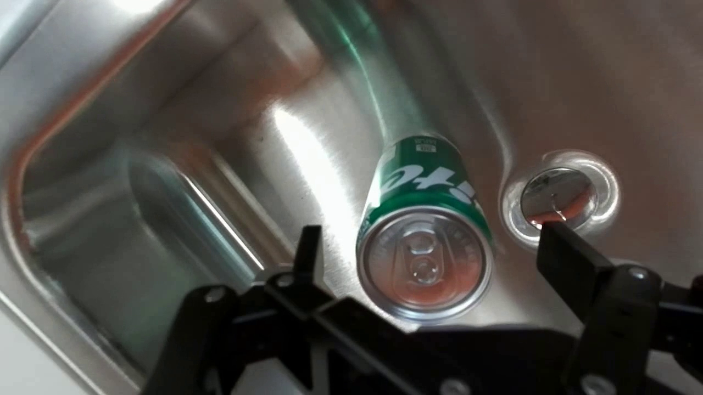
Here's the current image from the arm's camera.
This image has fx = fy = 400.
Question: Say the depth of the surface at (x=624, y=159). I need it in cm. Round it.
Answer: Approximately 23 cm.

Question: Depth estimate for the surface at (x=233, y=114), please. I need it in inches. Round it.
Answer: Approximately 9 in.

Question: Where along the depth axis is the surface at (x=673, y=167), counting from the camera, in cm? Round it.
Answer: Looks like 23 cm.

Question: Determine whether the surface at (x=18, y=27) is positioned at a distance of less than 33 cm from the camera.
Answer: Yes.

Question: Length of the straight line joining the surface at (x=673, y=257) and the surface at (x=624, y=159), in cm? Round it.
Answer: Roughly 7 cm in a straight line.

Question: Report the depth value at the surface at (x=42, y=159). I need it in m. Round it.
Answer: I'd estimate 0.16 m.

